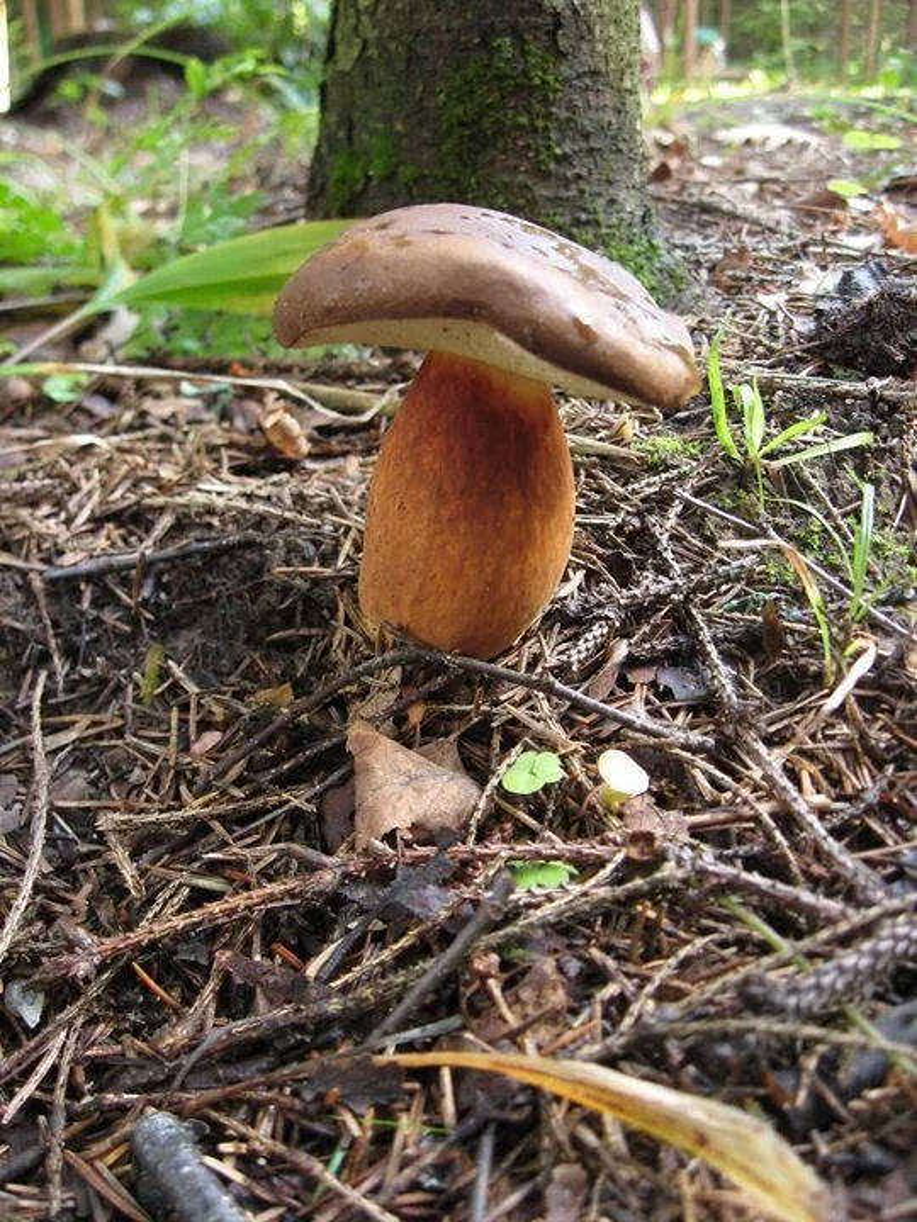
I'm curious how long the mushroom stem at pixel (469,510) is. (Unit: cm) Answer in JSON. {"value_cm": 7.1}
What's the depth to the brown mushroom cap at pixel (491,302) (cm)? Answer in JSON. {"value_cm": 28.1}
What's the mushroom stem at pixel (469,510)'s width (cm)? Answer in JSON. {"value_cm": 5.1}
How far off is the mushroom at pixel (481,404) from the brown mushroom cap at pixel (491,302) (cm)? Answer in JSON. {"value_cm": 5.2}
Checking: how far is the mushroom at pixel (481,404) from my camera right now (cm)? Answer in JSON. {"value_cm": 33.1}
